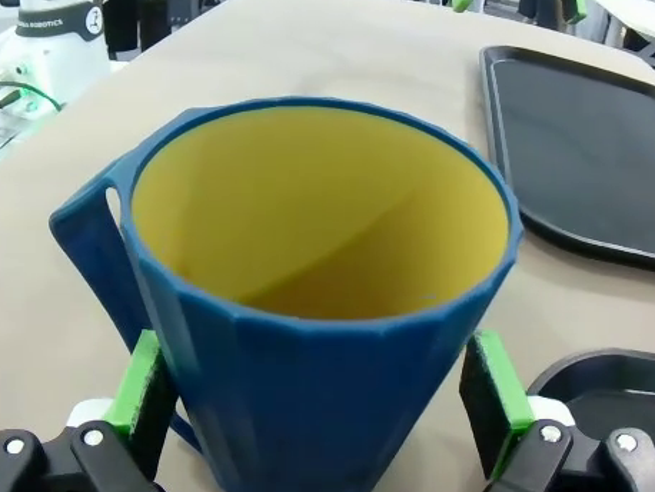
Operator: What's the depth of pixel [451, 205] in this frame? I need it in meters.
Robot: 0.123 m
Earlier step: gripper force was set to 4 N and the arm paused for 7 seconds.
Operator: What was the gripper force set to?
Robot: 4 N
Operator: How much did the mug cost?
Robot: Can't tell from the photo
Operator: How much distance separates the camera from pixel [5, 0]? I need it in meters.
Robot: 2.098 m
Operator: Quick one: depth of pixel [13, 399]? I need it in meters.
Robot: 0.179 m
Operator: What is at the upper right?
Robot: It is a black tray with a raised edge.
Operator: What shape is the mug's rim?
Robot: Round, slightly faceted
Operator: What is the distance between the camera and the mug at [319, 295]? I need it in meters.
Robot: 0.160 m
